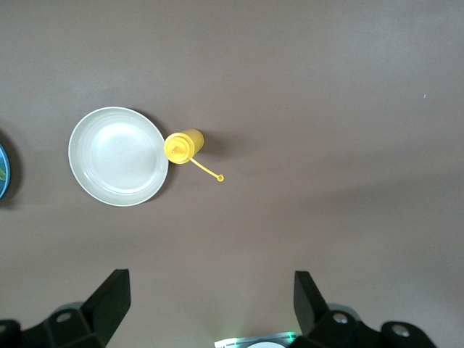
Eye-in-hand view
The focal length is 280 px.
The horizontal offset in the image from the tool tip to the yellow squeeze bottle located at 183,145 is 6 cm left.
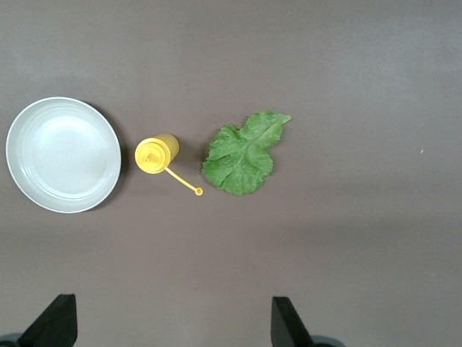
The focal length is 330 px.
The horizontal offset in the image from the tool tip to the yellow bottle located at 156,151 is 4 cm left.
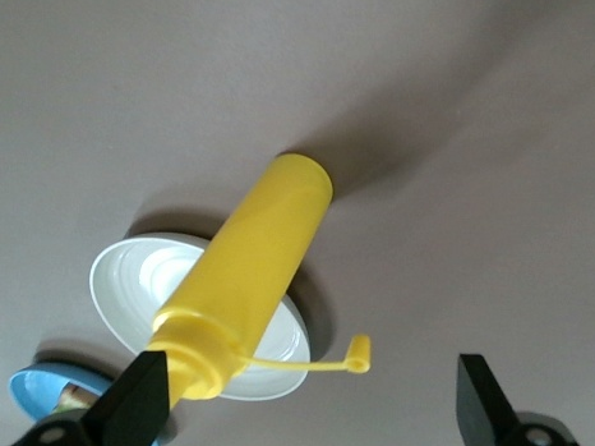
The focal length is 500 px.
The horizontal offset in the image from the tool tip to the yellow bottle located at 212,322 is 5 cm left.
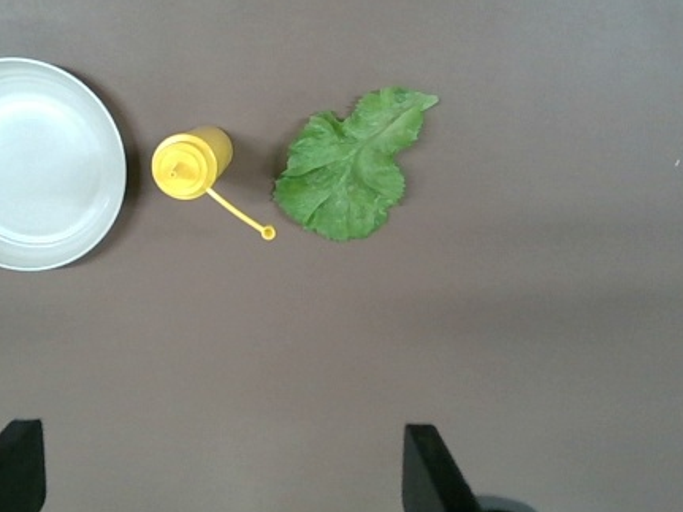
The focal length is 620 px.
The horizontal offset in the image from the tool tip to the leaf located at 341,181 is 8 cm right.
